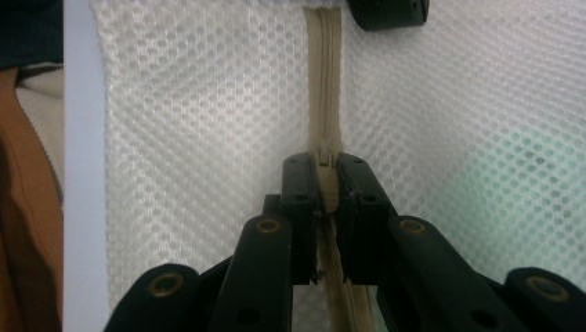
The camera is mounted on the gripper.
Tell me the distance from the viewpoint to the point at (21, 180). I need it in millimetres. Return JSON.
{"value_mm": 164}
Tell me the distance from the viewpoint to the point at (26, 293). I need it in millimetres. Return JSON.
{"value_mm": 163}
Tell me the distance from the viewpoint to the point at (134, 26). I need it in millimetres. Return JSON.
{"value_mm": 113}
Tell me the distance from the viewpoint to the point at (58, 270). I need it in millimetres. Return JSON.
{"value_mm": 169}
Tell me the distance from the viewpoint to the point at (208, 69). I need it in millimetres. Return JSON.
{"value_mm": 117}
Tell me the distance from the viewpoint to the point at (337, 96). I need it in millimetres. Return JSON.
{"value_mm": 102}
